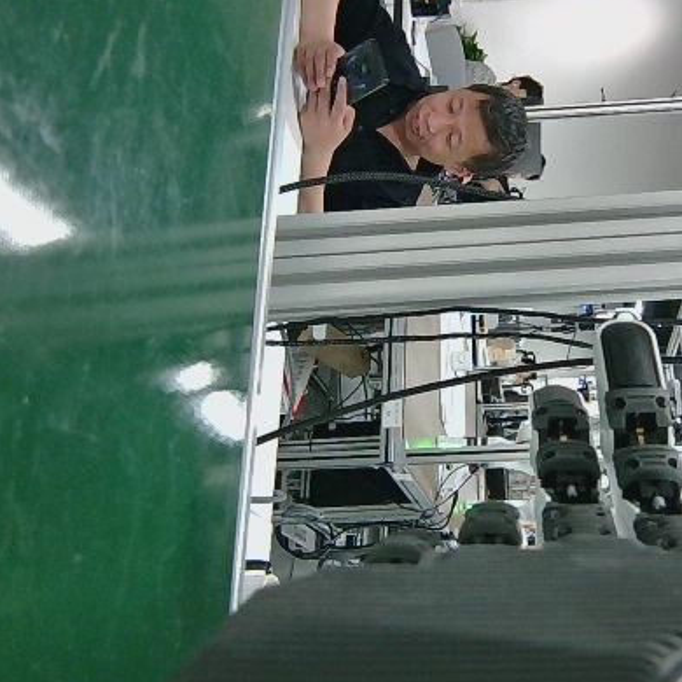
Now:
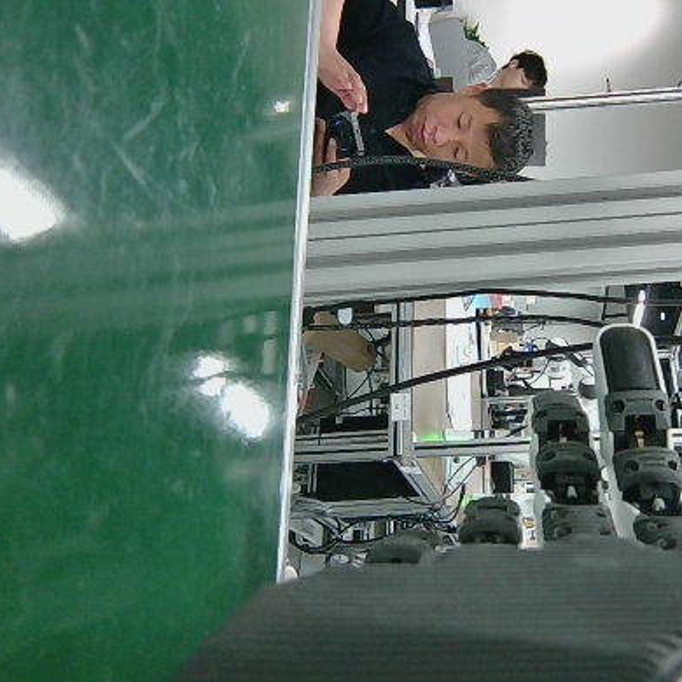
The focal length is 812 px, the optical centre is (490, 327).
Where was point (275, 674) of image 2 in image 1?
on the gripper
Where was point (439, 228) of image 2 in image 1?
[425, 246]
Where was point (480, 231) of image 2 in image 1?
[465, 249]
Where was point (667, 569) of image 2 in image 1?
on the gripper
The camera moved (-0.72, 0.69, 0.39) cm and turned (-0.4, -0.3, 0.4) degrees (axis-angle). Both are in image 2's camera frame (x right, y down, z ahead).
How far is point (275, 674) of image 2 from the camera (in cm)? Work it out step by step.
In image 1: it moves with the camera, so can't triangulate
Depth ≈ 8.4 cm
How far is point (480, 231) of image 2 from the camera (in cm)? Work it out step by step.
In image 1: (465, 249)
Lens distortion: small
With the camera's turn undone = (465, 249) rotated by (0.4, 0.3, -0.4) degrees = (469, 243)
Shift in y = 243 − 231 = 12 px
Pixels from centre = 243 − 327 = -84 px
Depth = (focal length × move down − pixels from centre × move ahead) ÷ shift = (812 × 0.69 − (-84) × 0.39) ÷ 12 = (560.28 − (-32.76)) ÷ 12 = 593.04 ÷ 12 = 49.4 cm
